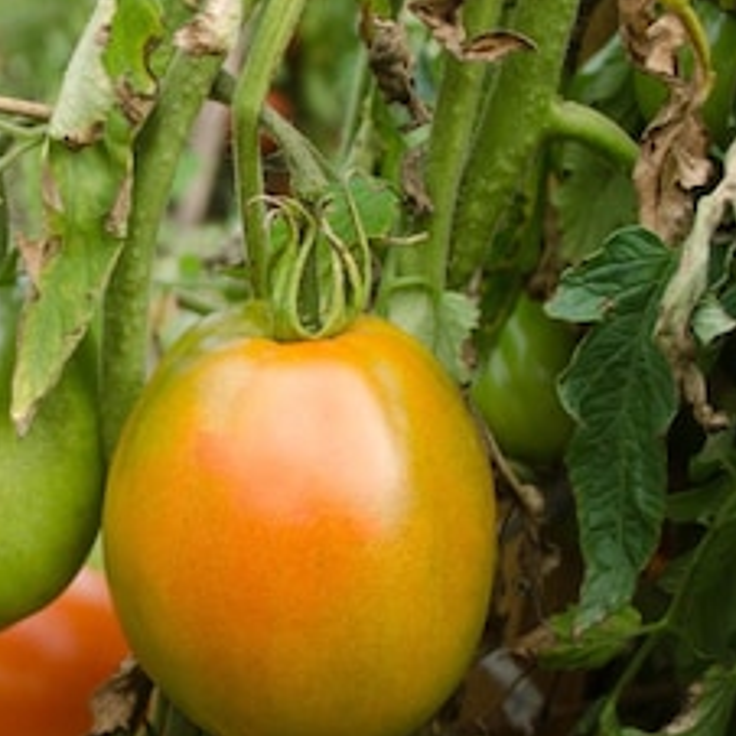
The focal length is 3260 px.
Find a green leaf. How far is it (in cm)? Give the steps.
Location: (617, 411)
Endpoints: (610, 613), (620, 232)
Size in pixels = √((620 − 610)² + (613 − 232)²) = 381 px
Physical size ≈ 6.3 cm
Distance = focal length × physical size ÷ size in pixels = 3260 × 6.3 ÷ 381 = 53.9 cm
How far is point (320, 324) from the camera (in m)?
0.554
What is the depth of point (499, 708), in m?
0.622
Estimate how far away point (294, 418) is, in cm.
53.9
